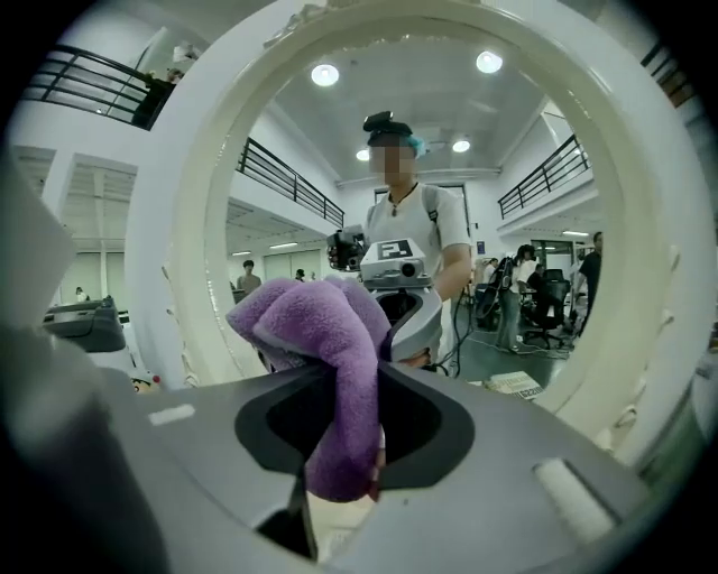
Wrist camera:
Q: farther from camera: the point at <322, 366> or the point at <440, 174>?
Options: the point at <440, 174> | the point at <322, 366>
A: the point at <440, 174>
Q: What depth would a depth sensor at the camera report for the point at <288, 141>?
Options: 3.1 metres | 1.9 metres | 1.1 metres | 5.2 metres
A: 3.1 metres
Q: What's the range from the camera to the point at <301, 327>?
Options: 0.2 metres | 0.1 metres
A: 0.1 metres
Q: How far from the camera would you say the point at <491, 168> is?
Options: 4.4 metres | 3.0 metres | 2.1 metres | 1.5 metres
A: 4.4 metres
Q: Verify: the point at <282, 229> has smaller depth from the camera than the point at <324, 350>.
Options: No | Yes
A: No
